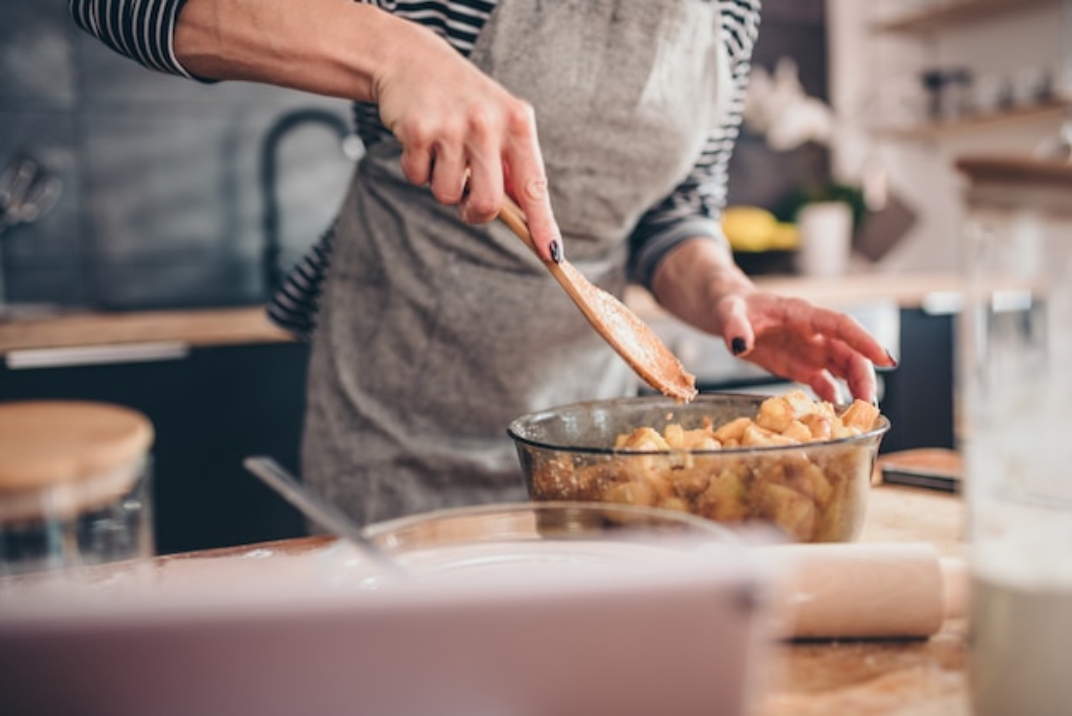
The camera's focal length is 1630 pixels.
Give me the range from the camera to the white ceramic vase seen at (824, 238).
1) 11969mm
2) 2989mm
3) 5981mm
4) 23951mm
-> 2
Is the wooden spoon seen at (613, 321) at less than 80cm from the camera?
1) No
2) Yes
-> 1
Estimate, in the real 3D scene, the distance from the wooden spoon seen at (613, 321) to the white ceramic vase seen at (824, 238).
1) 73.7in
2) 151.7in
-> 1
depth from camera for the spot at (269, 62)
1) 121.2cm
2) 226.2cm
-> 1
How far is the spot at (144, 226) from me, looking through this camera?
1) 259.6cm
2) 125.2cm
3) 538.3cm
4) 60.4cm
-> 1
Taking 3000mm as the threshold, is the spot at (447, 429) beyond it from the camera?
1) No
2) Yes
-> 1
